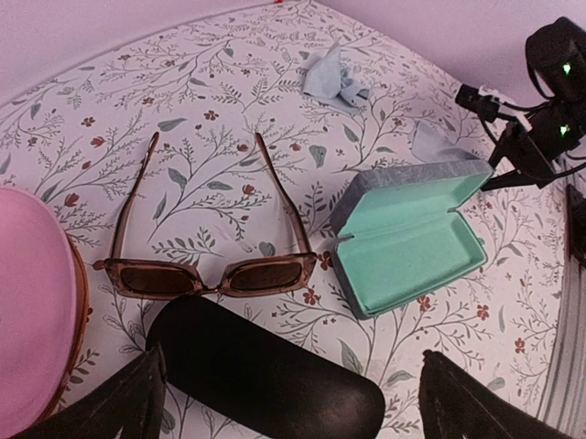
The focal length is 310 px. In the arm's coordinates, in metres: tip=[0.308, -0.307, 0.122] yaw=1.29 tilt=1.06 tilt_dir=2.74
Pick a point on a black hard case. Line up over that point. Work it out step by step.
Black hard case: pixel (265, 370)
Spot straight below the gripper: (260, 386)
Error right in the image ~ 0.003 m
Error up in the image ~ 0.009 m
Image right, in the arm's axes = (cos(yaw), sin(yaw)) = (cos(1.29), sin(1.29)) = (0.277, 0.961)
Image up, in the arm's axes = (-sin(yaw), cos(yaw)) = (-0.961, 0.277)
Move = error right * image right + error up * image up = 0.003 * (0.277, 0.961) + 0.009 * (-0.961, 0.277) = (-0.008, 0.005) m
Goal = tip + move = (0.308, -0.307) + (-0.008, 0.005) = (0.300, -0.302) m
Distance to move = sqrt((-0.008)**2 + 0.005**2) = 0.009 m
Already lined up (within 0.02 m)? 0.009 < 0.02, so yes
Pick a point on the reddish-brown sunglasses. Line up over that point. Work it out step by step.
Reddish-brown sunglasses: pixel (264, 275)
Spot straight below the gripper: (260, 386)
Error right in the image ~ 0.001 m
Error up in the image ~ 0.074 m
Image right, in the arm's axes = (cos(yaw), sin(yaw)) = (cos(1.29), sin(1.29)) = (0.277, 0.961)
Image up, in the arm's axes = (-sin(yaw), cos(yaw)) = (-0.961, 0.277)
Move = error right * image right + error up * image up = 0.001 * (0.277, 0.961) + 0.074 * (-0.961, 0.277) = (-0.071, 0.021) m
Goal = tip + move = (0.308, -0.307) + (-0.071, 0.021) = (0.237, -0.286) m
Distance to move = sqrt((-0.071)**2 + 0.021**2) = 0.074 m
Already lined up (within 0.02 m)? 0.074 >= 0.02, so no
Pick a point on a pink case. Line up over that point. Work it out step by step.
Pink case: pixel (32, 302)
Spot straight below the gripper: (260, 386)
Error right in the image ~ -0.168 m
Error up in the image ~ 0.032 m
Image right, in the arm's axes = (cos(yaw), sin(yaw)) = (cos(1.29), sin(1.29)) = (0.277, 0.961)
Image up, in the arm's axes = (-sin(yaw), cos(yaw)) = (-0.961, 0.277)
Move = error right * image right + error up * image up = -0.168 * (0.277, 0.961) + 0.032 * (-0.961, 0.277) = (-0.077, -0.153) m
Goal = tip + move = (0.308, -0.307) + (-0.077, -0.153) = (0.231, -0.460) m
Distance to move = sqrt((-0.077)**2 + (-0.153)**2) = 0.171 m
Already lined up (within 0.02 m)? 0.171 >= 0.02, so no
